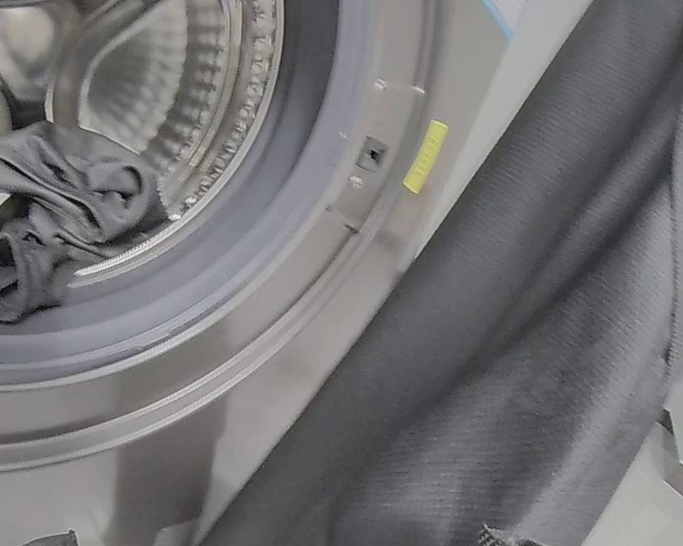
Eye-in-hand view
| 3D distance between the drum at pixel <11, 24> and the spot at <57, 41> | 0.048 meters |
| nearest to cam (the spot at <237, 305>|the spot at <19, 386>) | the spot at <19, 386> |
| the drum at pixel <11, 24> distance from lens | 0.295 meters |
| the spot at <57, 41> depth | 0.329 meters |
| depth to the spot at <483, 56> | 0.316 meters |
